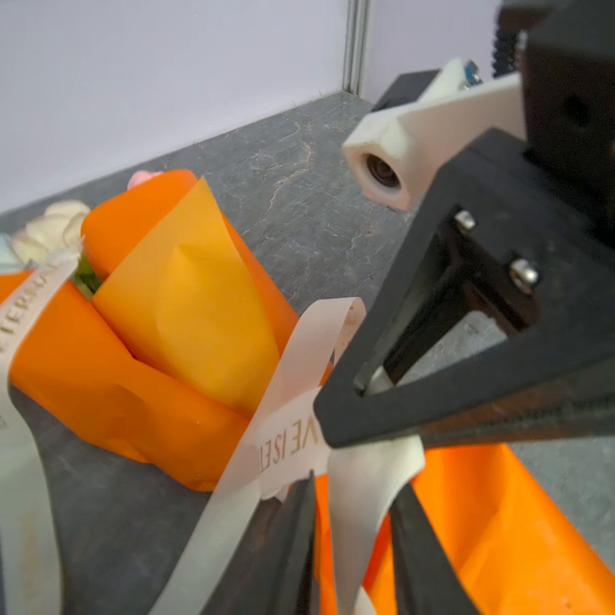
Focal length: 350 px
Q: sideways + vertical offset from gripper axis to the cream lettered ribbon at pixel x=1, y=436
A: Left 23.4 cm, down 9.7 cm
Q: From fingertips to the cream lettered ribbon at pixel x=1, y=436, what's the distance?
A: Roughly 27.8 cm
